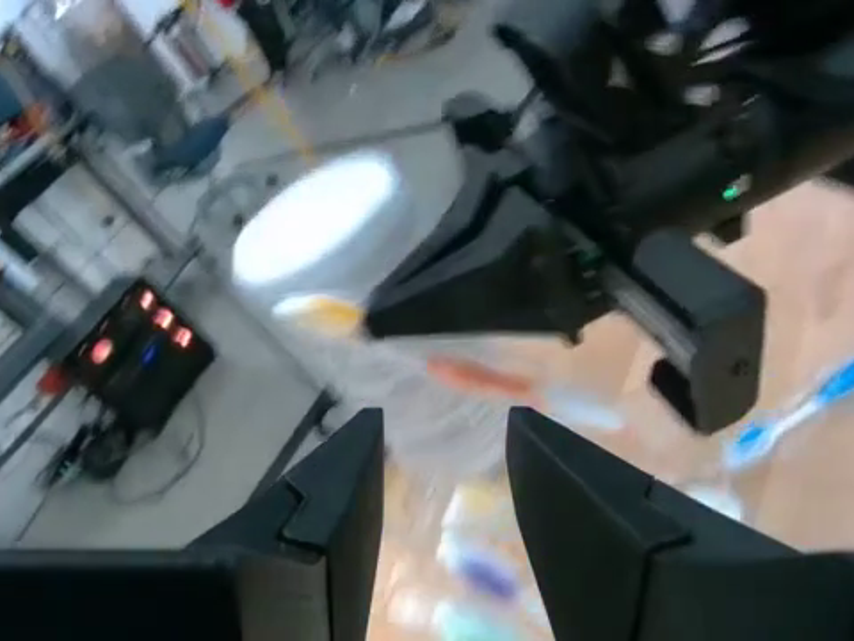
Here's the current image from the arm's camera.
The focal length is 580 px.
Query: Lateral shift needed to align the end effector with the blue-bristled toothbrush at 749,447 (meters)? Answer in JSON. Count left as positive.
Result: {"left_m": -0.196}
Query: gripper pushed 0.092 metres where it points... still short of the blue-bristled toothbrush at 749,447? Answer in JSON.
Result: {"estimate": true}
Query: How far up or down in the gripper frame must the TCP shift to be aligned with the blue-bristled toothbrush at 749,447 (meters)? Answer in JSON. Positive means up.
Result: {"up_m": -0.122}
